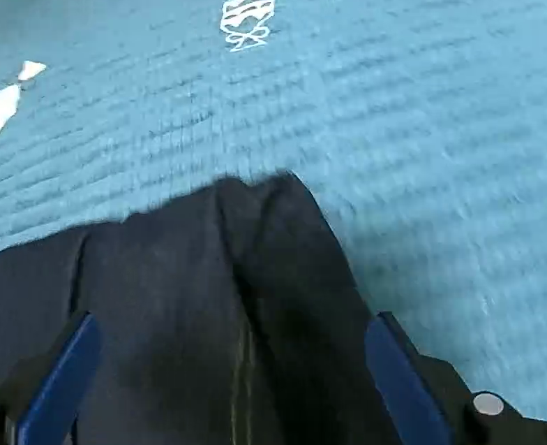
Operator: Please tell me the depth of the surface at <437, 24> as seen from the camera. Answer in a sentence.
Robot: The surface at <437, 24> is at a depth of 28 cm.
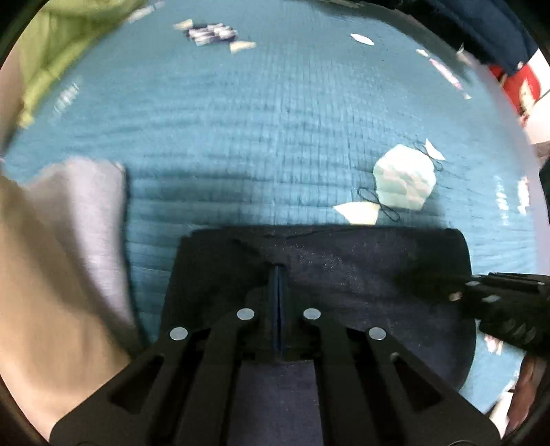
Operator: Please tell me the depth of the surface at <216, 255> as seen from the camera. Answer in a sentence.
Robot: The surface at <216, 255> is at a depth of 13 cm.
